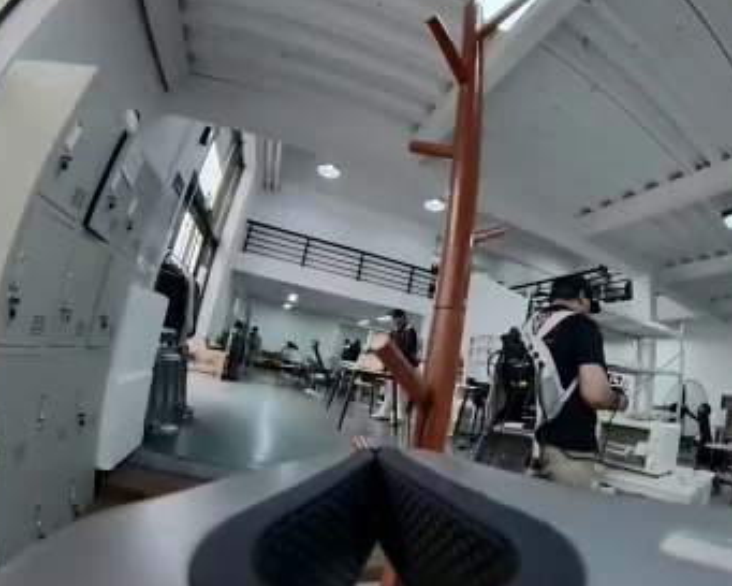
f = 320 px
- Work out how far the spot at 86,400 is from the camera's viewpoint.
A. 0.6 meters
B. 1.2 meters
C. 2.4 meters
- B
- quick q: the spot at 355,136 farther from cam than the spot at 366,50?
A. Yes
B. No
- A
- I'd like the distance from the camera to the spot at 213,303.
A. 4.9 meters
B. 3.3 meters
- A
